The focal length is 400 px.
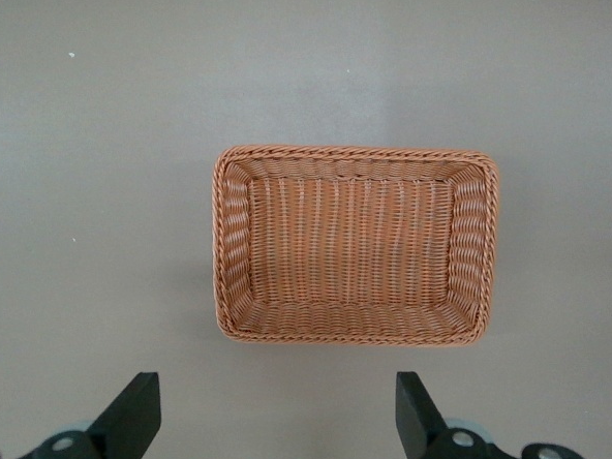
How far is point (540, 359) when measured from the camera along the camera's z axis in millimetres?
568

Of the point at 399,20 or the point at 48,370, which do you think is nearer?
the point at 399,20

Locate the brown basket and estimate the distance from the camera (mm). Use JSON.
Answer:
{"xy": [353, 153], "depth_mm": 463}

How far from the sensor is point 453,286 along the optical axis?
1.777ft

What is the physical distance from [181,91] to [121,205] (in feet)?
0.565

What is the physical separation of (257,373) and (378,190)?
30.8 centimetres

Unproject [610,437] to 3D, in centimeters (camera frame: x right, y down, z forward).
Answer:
(44.5, 30.4, 58.4)

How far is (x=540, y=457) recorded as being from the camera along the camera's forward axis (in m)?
0.095

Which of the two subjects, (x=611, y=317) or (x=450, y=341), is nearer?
(x=450, y=341)

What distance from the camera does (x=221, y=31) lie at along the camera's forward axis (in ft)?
1.674

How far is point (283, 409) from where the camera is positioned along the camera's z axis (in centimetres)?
57.8

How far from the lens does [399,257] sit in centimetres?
54.6

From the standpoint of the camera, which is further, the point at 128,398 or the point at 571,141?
the point at 571,141

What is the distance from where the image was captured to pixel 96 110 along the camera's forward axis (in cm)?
52.3

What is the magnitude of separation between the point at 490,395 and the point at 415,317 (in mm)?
178

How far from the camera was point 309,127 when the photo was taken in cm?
52.6

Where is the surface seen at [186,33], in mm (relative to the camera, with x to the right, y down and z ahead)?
(-153, -251, 511)

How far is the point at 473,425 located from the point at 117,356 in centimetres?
52.4
